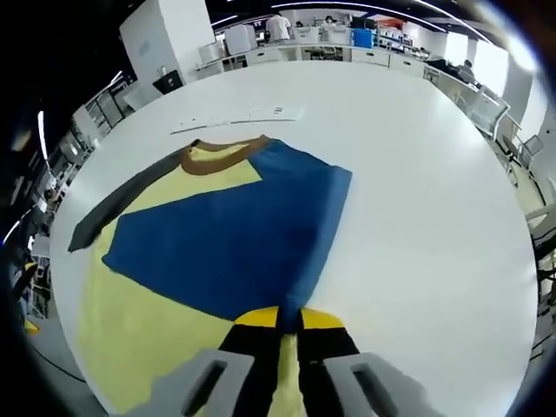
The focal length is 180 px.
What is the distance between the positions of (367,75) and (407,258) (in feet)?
1.903

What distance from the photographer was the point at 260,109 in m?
0.295

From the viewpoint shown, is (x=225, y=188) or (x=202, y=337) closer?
(x=202, y=337)

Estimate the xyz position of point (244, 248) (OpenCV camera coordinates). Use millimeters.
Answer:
(-34, 21, 141)

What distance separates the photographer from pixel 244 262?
13.5 centimetres

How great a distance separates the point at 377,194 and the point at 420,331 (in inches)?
5.22

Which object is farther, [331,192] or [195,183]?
[195,183]

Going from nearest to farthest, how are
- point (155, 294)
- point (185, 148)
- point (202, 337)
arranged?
point (202, 337)
point (155, 294)
point (185, 148)

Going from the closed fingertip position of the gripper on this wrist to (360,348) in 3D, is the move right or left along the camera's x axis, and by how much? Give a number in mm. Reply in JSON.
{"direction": "right", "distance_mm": 41}

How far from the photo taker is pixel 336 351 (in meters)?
0.062

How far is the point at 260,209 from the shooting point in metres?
0.157

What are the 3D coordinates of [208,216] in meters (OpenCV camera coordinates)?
(-0.075, -0.006, 0.163)

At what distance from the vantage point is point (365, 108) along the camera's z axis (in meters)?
0.261

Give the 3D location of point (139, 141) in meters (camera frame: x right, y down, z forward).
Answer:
(-0.445, -0.246, 0.375)

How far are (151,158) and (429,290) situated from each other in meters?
0.469

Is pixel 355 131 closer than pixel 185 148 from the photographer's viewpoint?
Yes

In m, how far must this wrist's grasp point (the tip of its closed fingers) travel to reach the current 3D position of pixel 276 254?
0.037

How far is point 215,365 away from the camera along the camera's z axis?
0.165 feet

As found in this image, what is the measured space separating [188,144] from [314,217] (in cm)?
26.2

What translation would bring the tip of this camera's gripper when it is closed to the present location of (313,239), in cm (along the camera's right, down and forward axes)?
(0.8, -4.3, 0.8)

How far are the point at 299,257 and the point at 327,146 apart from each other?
0.490 feet

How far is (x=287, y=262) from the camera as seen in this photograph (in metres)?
0.129

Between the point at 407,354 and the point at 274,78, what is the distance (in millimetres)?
634

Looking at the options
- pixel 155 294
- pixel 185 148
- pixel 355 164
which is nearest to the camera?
pixel 155 294

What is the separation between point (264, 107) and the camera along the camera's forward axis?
0.297 meters

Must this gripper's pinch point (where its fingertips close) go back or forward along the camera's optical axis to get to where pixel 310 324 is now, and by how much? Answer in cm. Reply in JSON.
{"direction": "back", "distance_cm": 4.3}

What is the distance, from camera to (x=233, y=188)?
0.179m
